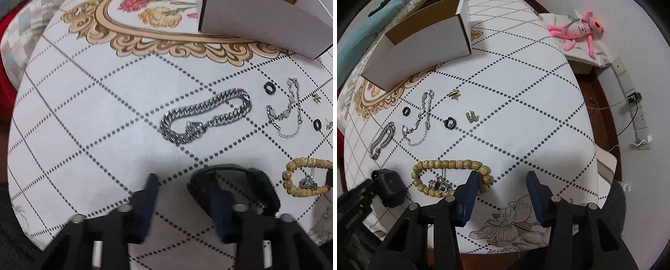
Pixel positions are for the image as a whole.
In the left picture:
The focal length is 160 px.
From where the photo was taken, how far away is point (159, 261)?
0.379 feet

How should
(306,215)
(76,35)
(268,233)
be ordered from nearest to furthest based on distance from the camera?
(268,233) < (306,215) < (76,35)

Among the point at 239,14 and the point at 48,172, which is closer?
the point at 239,14

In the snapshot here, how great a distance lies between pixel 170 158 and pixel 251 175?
0.217 feet

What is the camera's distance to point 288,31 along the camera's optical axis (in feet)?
0.364

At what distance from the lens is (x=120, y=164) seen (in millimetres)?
131

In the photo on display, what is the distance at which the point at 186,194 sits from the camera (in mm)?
124

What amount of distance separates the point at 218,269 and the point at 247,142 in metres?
0.129

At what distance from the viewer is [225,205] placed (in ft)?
0.255

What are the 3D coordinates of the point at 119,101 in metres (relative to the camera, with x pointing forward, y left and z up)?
(0.139, 0.042, 0.030)

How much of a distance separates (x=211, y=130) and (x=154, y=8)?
0.547 feet

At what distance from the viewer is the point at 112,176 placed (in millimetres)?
130

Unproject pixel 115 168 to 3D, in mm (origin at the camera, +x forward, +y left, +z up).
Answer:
(131, 44, -28)

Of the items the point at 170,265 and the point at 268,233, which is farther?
the point at 170,265

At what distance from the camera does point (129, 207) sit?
0.268ft

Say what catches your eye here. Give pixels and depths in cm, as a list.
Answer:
- black watch (235,182): 12.3 cm

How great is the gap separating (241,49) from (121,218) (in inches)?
7.21

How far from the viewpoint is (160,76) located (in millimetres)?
140
